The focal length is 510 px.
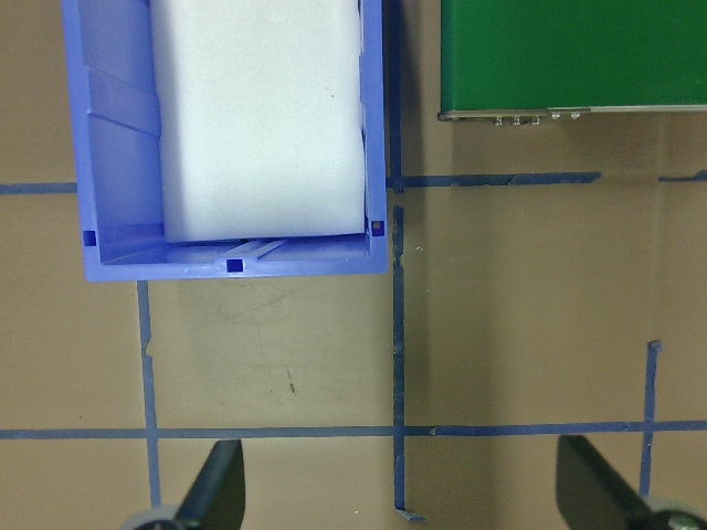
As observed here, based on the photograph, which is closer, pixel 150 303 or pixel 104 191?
pixel 104 191

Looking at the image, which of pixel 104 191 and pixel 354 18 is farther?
pixel 354 18

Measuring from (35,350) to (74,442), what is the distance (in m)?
0.10

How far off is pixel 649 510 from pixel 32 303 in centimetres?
53.5

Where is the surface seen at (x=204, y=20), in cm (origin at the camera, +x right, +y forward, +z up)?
(-12.6, 42.1, 20.3)

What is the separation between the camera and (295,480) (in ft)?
1.67

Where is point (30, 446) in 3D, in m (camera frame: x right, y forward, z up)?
(-0.328, 0.510, -0.182)

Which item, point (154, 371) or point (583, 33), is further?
point (154, 371)

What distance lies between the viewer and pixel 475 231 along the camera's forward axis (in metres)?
0.47

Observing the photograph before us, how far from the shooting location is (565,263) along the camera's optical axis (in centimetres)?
47.3

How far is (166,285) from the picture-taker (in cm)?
48.5

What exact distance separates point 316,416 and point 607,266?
0.31 m

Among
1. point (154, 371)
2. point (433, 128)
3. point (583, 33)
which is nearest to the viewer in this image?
point (583, 33)

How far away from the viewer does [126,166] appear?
0.38m

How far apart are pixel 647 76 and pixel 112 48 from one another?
0.39 m

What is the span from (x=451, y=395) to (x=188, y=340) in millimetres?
258

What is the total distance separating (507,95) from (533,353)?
0.788ft

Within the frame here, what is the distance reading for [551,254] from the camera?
0.47 metres

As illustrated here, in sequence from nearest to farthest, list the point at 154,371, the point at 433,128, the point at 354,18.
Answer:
the point at 354,18 < the point at 433,128 < the point at 154,371

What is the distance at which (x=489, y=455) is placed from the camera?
0.50 m

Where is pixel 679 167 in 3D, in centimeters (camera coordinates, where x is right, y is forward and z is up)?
(29.0, 45.9, 8.9)

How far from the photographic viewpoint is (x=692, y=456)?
0.49 metres

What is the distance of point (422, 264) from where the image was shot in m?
0.48
